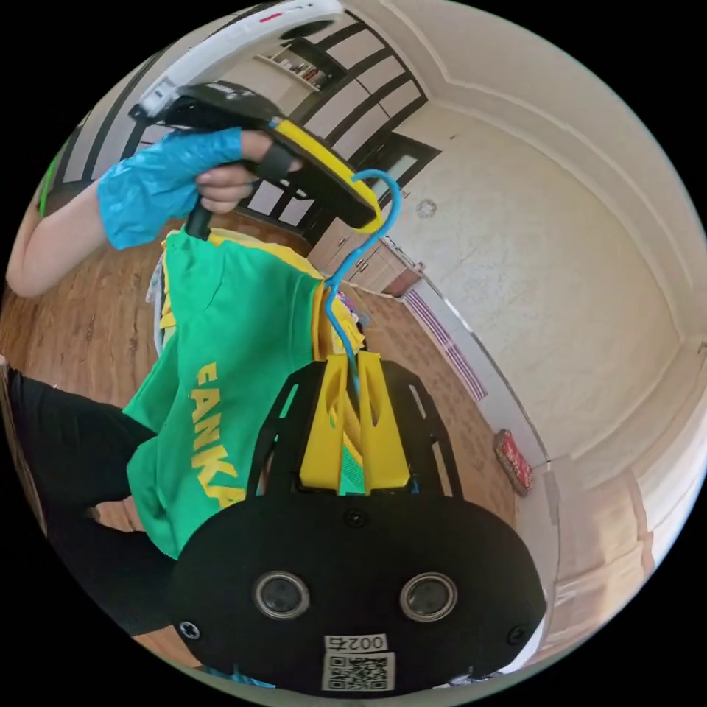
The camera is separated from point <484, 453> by 1.21 metres.
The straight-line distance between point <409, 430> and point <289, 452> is 0.04 metres.
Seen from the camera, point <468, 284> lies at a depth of 1.79 metres.
